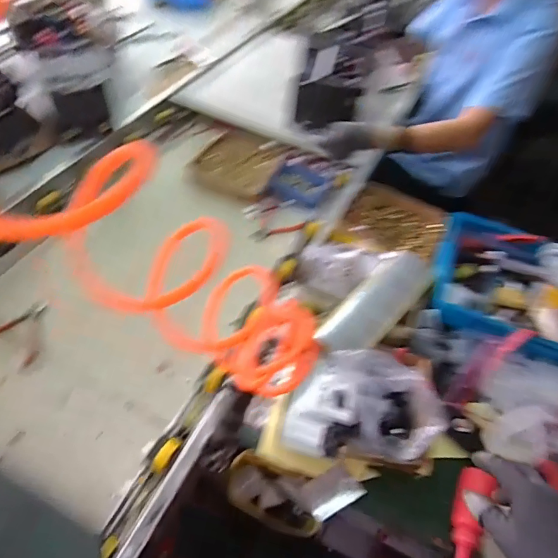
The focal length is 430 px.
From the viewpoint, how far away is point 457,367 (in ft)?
2.326

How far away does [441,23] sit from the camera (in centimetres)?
113.0

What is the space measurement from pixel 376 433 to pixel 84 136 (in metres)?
0.936

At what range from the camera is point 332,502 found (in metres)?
0.590

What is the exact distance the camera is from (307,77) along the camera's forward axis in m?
1.132

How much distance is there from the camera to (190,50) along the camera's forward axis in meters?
1.392

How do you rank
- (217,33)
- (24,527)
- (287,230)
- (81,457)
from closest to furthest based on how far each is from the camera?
1. (24,527)
2. (81,457)
3. (287,230)
4. (217,33)

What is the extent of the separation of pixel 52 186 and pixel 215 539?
1.068m

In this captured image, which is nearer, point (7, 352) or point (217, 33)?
point (7, 352)

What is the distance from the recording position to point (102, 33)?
1.223 m

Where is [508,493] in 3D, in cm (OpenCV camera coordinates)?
(21.7, 20.2, 40.2)

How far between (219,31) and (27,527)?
5.371 feet

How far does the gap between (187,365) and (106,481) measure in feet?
0.749

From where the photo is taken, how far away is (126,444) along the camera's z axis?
2.367 ft

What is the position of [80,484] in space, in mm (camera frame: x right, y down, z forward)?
(-317, 328, 679)

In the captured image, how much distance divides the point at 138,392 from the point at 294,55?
119.2 cm

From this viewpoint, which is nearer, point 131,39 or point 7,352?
point 7,352

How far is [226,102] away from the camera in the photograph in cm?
125.5

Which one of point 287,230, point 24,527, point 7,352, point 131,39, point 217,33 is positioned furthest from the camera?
point 217,33

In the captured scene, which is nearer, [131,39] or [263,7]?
[131,39]

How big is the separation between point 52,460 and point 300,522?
16.45 inches

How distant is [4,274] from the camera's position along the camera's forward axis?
86.1 centimetres

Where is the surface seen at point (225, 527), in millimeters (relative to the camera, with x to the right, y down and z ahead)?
(-158, 734, 1255)
